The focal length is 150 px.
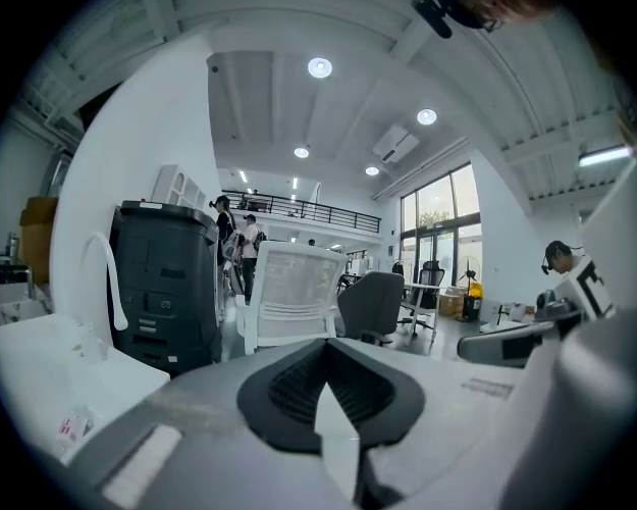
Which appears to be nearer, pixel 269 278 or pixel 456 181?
pixel 269 278

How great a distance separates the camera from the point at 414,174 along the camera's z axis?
13.459 feet

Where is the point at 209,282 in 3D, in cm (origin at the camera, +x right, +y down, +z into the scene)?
(-64.0, 15.5, 79.1)

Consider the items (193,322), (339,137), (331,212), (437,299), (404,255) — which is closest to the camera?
(193,322)

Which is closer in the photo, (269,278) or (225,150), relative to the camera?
(269,278)

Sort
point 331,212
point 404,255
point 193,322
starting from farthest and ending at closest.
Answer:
point 331,212
point 404,255
point 193,322

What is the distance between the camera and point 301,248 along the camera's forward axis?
0.64m

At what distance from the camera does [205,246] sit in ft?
2.34

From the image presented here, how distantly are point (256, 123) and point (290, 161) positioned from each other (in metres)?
1.72

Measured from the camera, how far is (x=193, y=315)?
60.7 centimetres

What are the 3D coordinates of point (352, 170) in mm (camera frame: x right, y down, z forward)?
(1265, -3202, 5401)

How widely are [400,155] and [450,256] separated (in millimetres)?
3345

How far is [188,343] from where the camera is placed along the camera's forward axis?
22.17 inches

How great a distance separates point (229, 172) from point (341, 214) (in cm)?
452.4

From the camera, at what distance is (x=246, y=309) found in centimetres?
63.6

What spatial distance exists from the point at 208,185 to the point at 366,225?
201.63 inches

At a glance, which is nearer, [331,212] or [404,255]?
[404,255]

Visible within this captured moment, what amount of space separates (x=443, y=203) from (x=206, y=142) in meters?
5.79

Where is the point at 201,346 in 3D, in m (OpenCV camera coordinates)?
(-0.607, 0.466, 0.611)

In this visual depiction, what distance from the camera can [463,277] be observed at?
114.79 inches

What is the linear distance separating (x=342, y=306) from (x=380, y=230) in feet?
18.77

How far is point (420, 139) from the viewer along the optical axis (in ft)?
10.85

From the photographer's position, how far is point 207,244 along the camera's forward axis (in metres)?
0.73
